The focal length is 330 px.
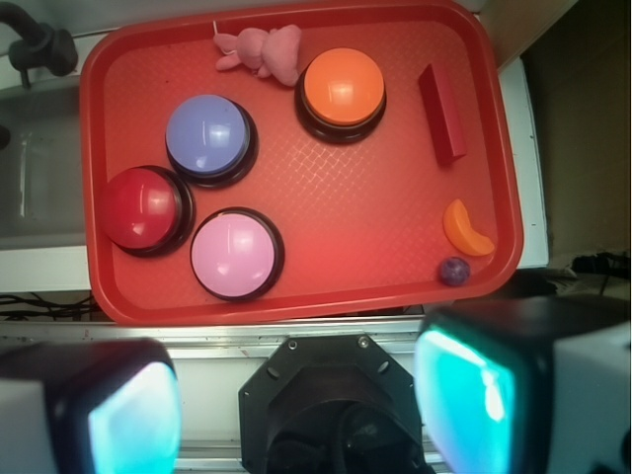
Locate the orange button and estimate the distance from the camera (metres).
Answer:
[343, 91], 0.282 metres

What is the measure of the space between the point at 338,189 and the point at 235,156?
0.100 meters

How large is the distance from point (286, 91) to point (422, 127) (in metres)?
0.138

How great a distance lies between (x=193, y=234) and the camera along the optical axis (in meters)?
0.311

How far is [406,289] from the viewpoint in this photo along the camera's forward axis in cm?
29.9

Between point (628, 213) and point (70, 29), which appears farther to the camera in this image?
point (70, 29)

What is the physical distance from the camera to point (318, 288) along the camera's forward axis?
30.6 cm

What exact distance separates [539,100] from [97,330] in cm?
49.5

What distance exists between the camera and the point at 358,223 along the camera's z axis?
0.310 m

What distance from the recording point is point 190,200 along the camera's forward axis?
30.3cm

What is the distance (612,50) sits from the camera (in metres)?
0.211

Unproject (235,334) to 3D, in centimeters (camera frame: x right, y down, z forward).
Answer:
(-5.9, 8.5, 29.8)

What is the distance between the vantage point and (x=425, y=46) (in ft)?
1.046

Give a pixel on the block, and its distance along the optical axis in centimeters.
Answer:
(440,113), 29.4 centimeters

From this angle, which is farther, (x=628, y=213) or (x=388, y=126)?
(x=388, y=126)

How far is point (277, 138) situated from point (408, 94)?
137mm

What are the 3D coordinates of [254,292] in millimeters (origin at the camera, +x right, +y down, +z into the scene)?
(-40, 45, 288)

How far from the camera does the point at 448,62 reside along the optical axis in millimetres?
317
